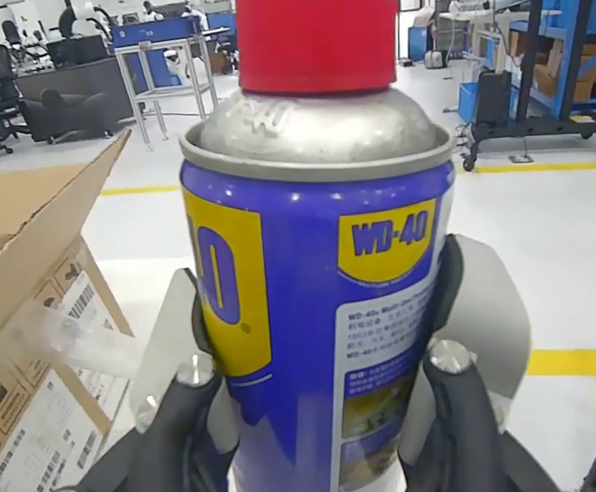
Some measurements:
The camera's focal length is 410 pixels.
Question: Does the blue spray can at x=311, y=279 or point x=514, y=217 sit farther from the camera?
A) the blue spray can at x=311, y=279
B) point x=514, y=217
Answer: B

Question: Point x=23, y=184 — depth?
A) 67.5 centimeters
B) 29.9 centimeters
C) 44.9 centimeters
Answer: C

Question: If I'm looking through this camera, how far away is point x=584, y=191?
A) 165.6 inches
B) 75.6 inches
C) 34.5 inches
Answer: B

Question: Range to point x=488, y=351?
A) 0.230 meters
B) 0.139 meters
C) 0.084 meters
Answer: C

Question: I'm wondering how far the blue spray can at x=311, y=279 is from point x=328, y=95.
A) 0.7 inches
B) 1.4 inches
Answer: B

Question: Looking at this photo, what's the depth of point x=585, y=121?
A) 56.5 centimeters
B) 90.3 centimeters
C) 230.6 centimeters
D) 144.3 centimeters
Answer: C

